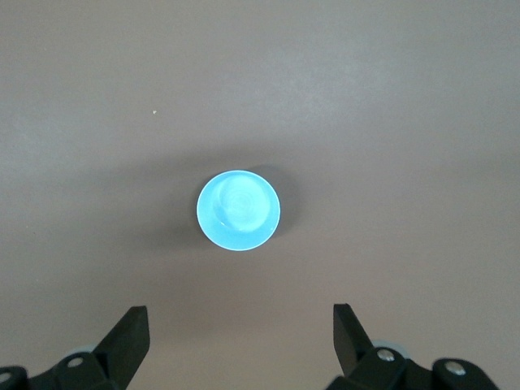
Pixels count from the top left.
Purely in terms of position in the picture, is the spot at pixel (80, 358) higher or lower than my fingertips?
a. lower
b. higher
a
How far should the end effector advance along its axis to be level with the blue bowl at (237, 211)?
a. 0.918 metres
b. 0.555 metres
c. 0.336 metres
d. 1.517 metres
c
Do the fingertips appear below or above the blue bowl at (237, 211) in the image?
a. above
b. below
b
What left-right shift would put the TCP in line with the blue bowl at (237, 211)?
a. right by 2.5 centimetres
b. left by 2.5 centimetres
b
